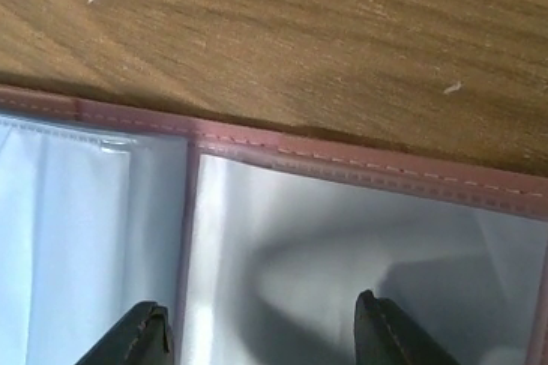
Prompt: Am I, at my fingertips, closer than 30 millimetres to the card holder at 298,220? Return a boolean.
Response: true

